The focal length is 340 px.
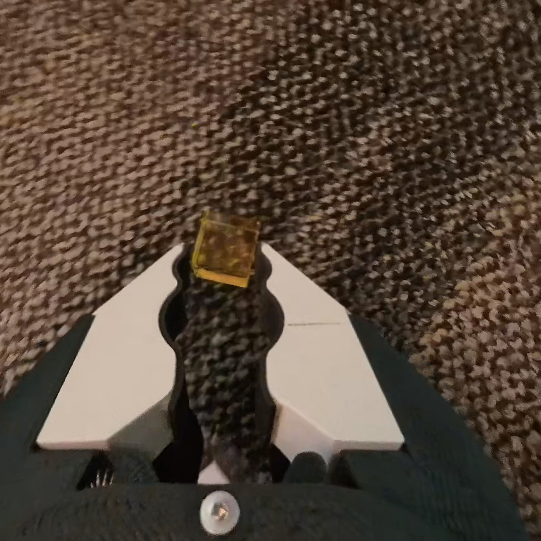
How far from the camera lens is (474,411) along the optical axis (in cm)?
15.9

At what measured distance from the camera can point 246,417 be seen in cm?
14.9

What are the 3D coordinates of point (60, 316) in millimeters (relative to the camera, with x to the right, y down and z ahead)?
(-104, 23, 151)

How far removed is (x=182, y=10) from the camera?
0.191 metres

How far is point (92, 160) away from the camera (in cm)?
16.9

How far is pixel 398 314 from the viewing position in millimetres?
165

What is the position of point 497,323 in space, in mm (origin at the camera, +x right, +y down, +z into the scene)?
(98, 24, 167)

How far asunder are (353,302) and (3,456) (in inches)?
5.54

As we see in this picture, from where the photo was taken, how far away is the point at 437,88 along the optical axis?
0.191 m

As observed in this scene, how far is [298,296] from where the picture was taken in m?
0.104

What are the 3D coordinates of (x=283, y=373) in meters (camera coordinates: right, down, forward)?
(0.002, 0.024, 0.078)

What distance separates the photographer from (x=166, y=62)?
0.184 m

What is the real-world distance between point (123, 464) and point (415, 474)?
0.167 feet

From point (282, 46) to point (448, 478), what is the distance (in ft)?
0.672

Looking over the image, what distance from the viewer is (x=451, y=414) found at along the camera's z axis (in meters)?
0.075
